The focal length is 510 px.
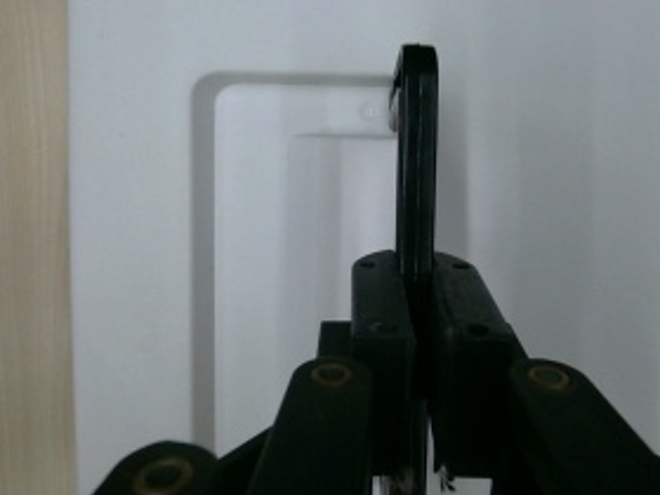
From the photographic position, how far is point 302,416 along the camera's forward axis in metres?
0.063

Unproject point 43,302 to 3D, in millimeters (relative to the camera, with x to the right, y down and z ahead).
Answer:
(-173, 34, 318)

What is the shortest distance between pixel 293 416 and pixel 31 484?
0.340m

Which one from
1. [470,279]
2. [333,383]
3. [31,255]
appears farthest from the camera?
[31,255]

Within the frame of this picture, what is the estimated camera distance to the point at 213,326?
168 mm

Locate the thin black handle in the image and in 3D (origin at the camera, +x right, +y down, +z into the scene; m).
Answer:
(416, 149), at (0.015, -0.017, 0.089)

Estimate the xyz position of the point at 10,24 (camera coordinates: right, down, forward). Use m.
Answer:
(-0.186, -0.130, 0.309)

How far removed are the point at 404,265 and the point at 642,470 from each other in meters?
0.051

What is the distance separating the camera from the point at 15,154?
0.313m

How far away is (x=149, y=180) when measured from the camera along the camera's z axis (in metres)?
0.162

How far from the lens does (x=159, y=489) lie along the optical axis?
0.054 m

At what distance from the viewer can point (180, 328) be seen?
0.168 metres

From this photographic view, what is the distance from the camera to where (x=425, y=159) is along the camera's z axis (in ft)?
0.294

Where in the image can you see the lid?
[578, 149]

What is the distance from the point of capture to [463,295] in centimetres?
8.5

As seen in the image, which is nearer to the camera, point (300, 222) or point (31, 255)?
point (300, 222)

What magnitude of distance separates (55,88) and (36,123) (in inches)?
0.94

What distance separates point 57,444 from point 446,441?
1.064ft

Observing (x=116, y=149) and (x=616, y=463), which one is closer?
(x=616, y=463)
